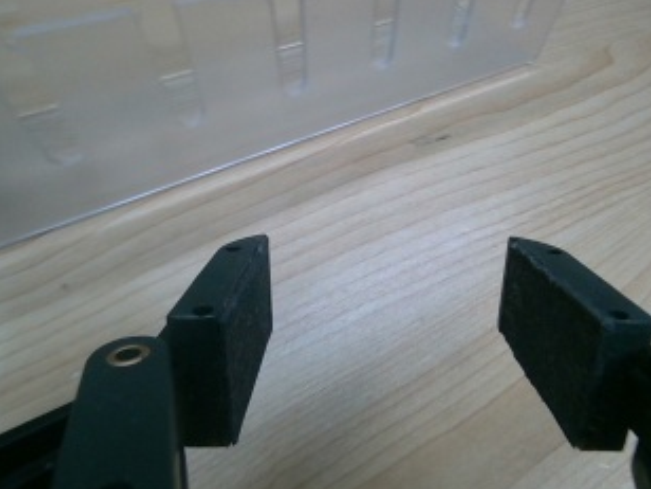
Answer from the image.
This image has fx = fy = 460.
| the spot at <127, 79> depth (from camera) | 0.17 metres. |
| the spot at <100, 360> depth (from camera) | 0.07 metres. |
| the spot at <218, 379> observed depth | 0.08 metres. |
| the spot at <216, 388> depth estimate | 0.08 metres. |
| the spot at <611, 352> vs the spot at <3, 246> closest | The spot at <611, 352>. |
